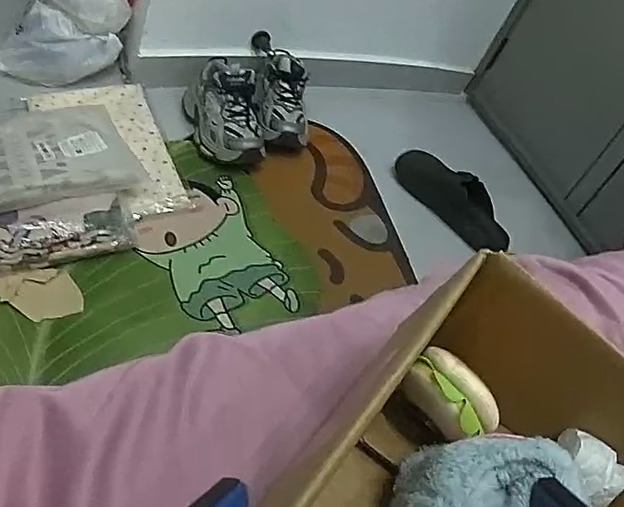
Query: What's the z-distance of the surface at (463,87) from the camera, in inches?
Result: 61.6 in.
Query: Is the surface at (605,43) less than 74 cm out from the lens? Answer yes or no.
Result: No.
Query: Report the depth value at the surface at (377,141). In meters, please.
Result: 1.301 m.
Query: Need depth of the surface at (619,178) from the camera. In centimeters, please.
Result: 121.7 cm.
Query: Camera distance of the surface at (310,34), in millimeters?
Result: 1271 mm.
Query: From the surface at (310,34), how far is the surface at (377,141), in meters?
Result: 0.276 m.
